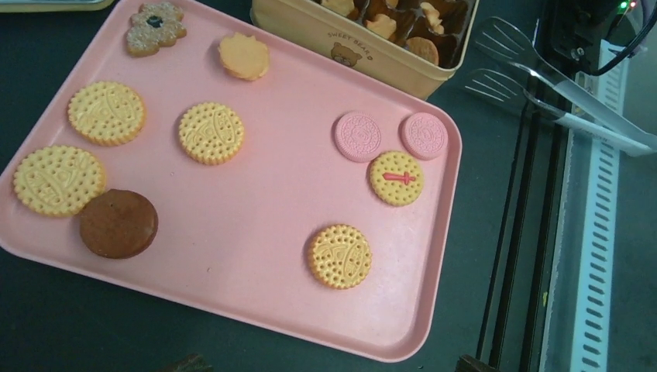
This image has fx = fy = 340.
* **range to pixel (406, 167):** 29.0 cm.
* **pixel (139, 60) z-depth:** 25.8 cm.
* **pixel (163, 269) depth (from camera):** 22.6 cm.
